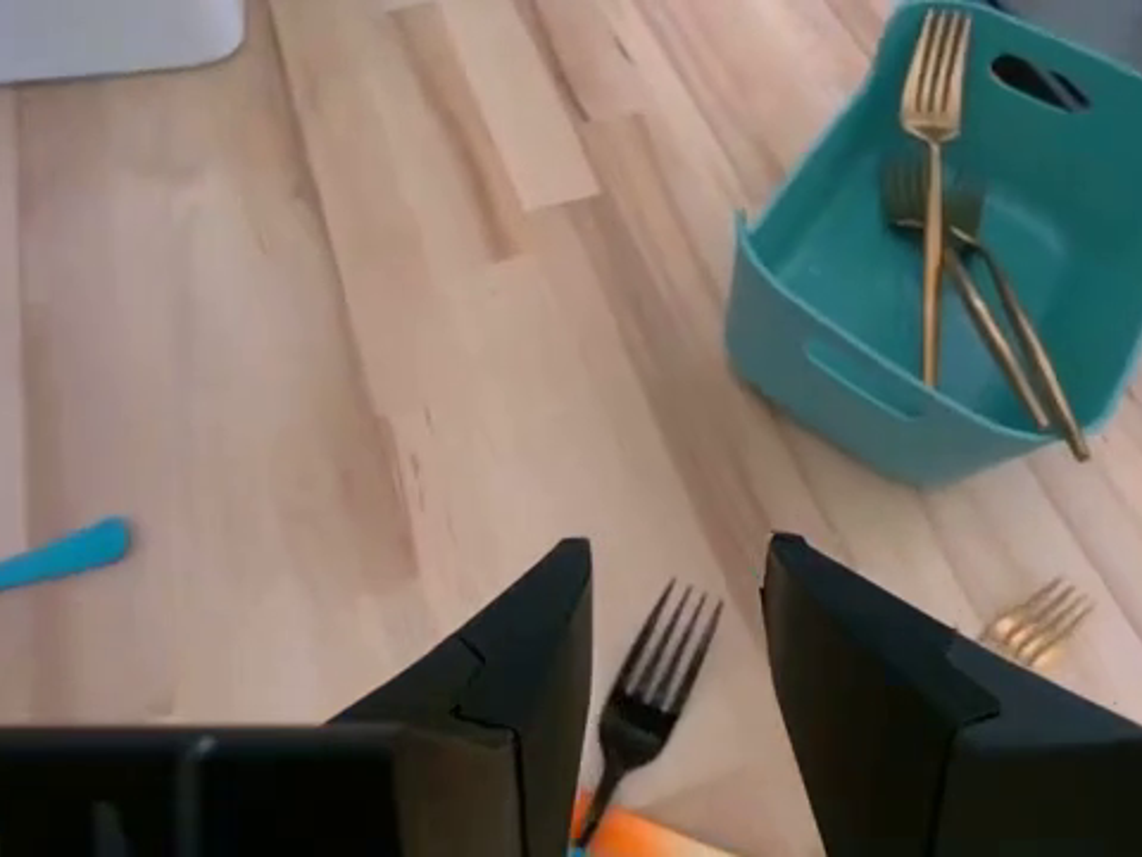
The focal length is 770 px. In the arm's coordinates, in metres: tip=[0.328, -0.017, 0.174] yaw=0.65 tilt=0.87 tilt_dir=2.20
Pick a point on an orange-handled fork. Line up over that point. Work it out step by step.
Orange-handled fork: at (655, 679)
Spot straight below the gripper: (629, 746)
Gap right in the picture ≈ 0.010 m
Gap up in the picture ≈ 0.024 m
Picture right, in the arm's axes = (cos(yaw), sin(yaw)) = (cos(0.65), sin(0.65)) = (0.796, 0.605)
Picture up, in the arm's axes = (-sin(yaw), cos(yaw)) = (-0.605, 0.796)
Move = gap right × picture right + gap up × picture up = 0.010 × (0.796, 0.605) + 0.024 × (-0.605, 0.796) = (-0.007, 0.025) m
New position = tip + move = (0.328, -0.017) + (-0.007, 0.025) = (0.321, 0.008) m
Distance to move = √((-0.007)² + 0.025²) = 0.026 m
Lined up before moving (within 0.02 m)? 0.026 ≥ 0.02, so no
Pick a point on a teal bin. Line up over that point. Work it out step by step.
Teal bin: at (810, 336)
Spot straight below the gripper: (629, 746)
Gap right in the picture ≈ 0.061 m
Gap up in the picture ≈ 0.127 m
Picture right, in the arm's axes = (cos(yaw), sin(yaw)) = (cos(0.65), sin(0.65)) = (0.796, 0.605)
Picture up, in the arm's axes = (-sin(yaw), cos(yaw)) = (-0.605, 0.796)
Move = gap right × picture right + gap up × picture up = 0.061 × (0.796, 0.605) + 0.127 × (-0.605, 0.796) = (-0.028, 0.138) m
New position = tip + move = (0.328, -0.017) + (-0.028, 0.138) = (0.300, 0.121) m
Distance to move = √((-0.028)² + 0.138²) = 0.141 m
Lined up before moving (within 0.02 m)? 0.141 ≥ 0.02, so no
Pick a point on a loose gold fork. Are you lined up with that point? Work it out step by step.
Loose gold fork: at (1040, 622)
Spot straight below the gripper: (629, 746)
Gap right in the picture ≈ 0.161 m
Gap up in the picture ≈ 0.048 m
Picture right, in the arm's axes = (cos(yaw), sin(yaw)) = (cos(0.65), sin(0.65)) = (0.796, 0.605)
Picture up, in the arm's axes = (-sin(yaw), cos(yaw)) = (-0.605, 0.796)
Move = gap right × picture right + gap up × picture up = 0.161 × (0.796, 0.605) + 0.048 × (-0.605, 0.796) = (0.099, 0.136) m
New position = tip + move = (0.328, -0.017) + (0.099, 0.136) = (0.427, 0.119) m
Distance to move = √(0.099² + 0.136²) = 0.168 m
Lined up (within 0.02 m)? 0.168 ≥ 0.02, so no
